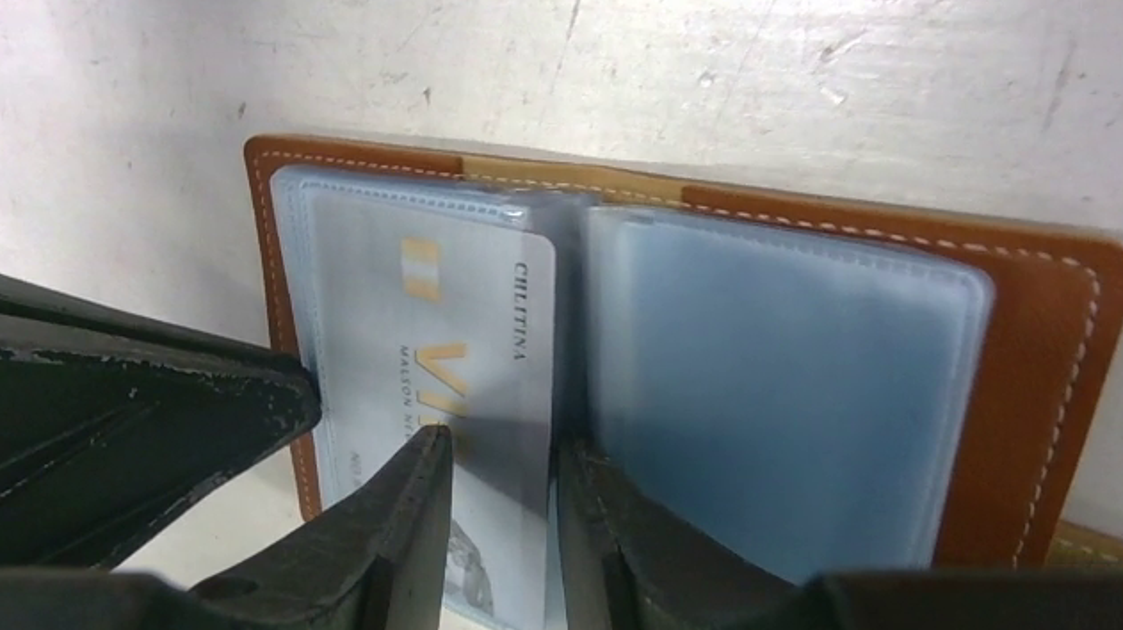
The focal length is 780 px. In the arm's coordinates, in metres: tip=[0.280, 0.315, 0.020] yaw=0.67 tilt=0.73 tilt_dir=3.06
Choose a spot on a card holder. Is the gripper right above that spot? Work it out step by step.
Card holder: pixel (1054, 369)
Where the gripper would land: (501, 443)
Error right in the image ≈ 0.082 m
Error up in the image ≈ 0.033 m
Image right, in the arm's axes = (cos(yaw), sin(yaw)) = (cos(0.67), sin(0.67)) = (0.784, 0.621)
Image up, in the arm's axes = (-sin(yaw), cos(yaw)) = (-0.621, 0.784)
Move = error right · image right + error up · image up = 0.082 · (0.784, 0.621) + 0.033 · (-0.621, 0.784) = (0.044, 0.077) m
Goal = tip + move = (0.280, 0.315) + (0.044, 0.077) = (0.324, 0.392) m
Length of the move = √(0.044² + 0.077²) = 0.089 m
Lined up (within 0.02 m)? 0.089 ≥ 0.02, so no
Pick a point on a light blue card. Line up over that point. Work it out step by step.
Light blue card: pixel (417, 324)
Where the gripper would land: (501, 443)
Error right in the image ≈ -0.017 m
Error up in the image ≈ 0.022 m
Image right, in the arm's axes = (cos(yaw), sin(yaw)) = (cos(0.67), sin(0.67)) = (0.784, 0.621)
Image up, in the arm's axes = (-sin(yaw), cos(yaw)) = (-0.621, 0.784)
Move = error right · image right + error up · image up = -0.017 · (0.784, 0.621) + 0.022 · (-0.621, 0.784) = (-0.027, 0.007) m
Goal = tip + move = (0.280, 0.315) + (-0.027, 0.007) = (0.253, 0.322) m
Length of the move = √((-0.027)² + 0.007²) = 0.028 m
Lined up before the move (within 0.02 m)? 0.028 ≥ 0.02, so no
